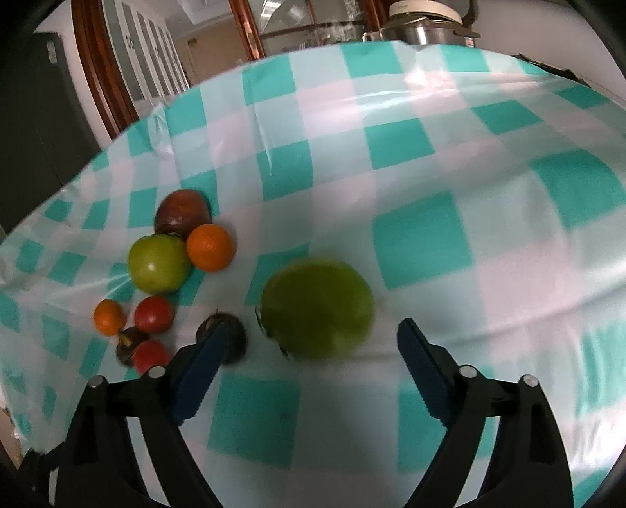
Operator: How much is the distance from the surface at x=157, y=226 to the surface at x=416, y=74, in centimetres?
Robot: about 30.7 cm
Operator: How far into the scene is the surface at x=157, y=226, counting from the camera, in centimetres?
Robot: about 20.5 cm
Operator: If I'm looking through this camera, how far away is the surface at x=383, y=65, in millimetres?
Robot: about 177 mm
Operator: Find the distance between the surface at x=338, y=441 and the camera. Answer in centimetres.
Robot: about 10.1 cm
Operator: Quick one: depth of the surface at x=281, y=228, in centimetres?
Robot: about 21.9 cm
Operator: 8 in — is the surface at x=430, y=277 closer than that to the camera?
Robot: yes
